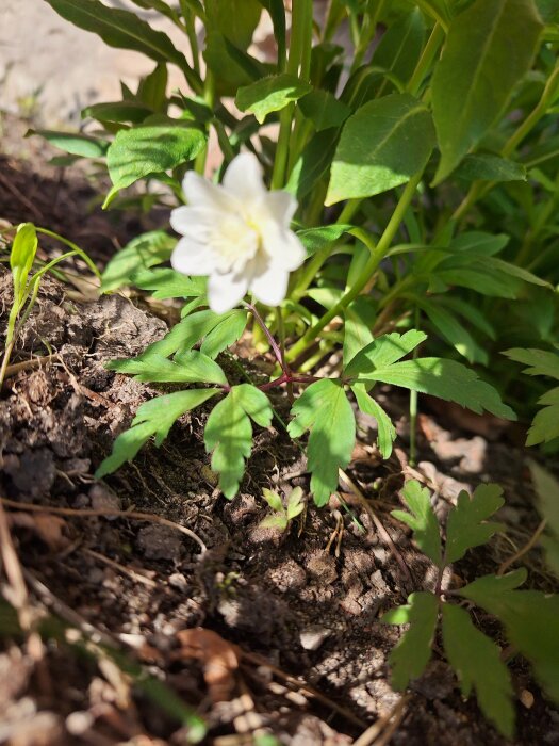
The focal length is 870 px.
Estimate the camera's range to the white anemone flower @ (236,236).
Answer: 0.206 m
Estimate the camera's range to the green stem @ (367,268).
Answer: 0.261 m
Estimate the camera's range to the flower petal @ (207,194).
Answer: 0.204 m
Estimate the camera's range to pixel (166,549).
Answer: 0.222 m
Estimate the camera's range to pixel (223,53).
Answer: 0.271 m
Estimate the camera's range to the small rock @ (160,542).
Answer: 0.223 m
